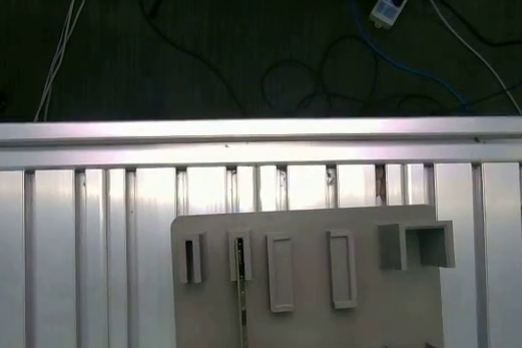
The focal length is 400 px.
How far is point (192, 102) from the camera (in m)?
1.145
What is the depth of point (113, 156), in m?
0.313
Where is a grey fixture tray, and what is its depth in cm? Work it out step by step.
Position in the image: (344, 291)
Opposite edges: (177, 341), (441, 328)
Size in the image = sqrt((441 - 177)^2 + (341 - 328)^2) = 264 px
Real size: about 20.6 cm
Distance from the camera = focal length * real size / size in the image = 400 * 20.6 / 264 = 31.2 cm
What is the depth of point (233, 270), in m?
0.294
